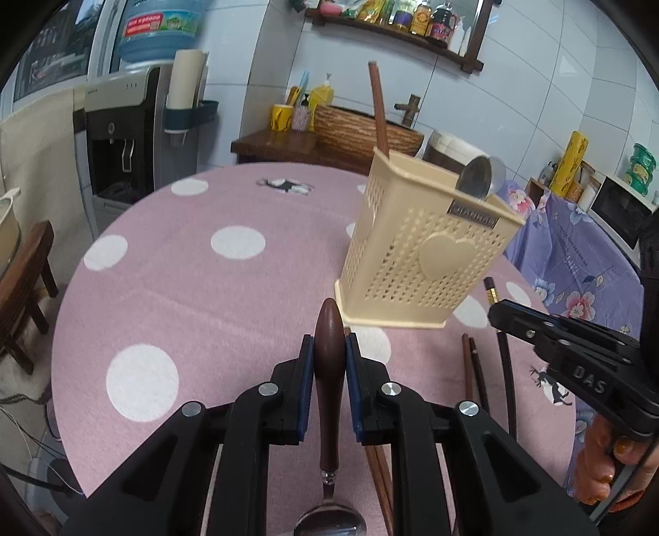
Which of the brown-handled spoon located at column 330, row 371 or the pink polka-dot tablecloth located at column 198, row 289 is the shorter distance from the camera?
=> That's the brown-handled spoon.
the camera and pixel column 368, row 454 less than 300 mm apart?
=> yes
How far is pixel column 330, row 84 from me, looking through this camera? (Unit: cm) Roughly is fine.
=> Pixel column 330, row 84 sits about 86 cm away.
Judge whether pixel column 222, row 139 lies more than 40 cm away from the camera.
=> yes
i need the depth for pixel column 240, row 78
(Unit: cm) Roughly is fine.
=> Roughly 56 cm.
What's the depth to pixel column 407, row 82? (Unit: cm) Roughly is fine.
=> I'd say 80 cm.
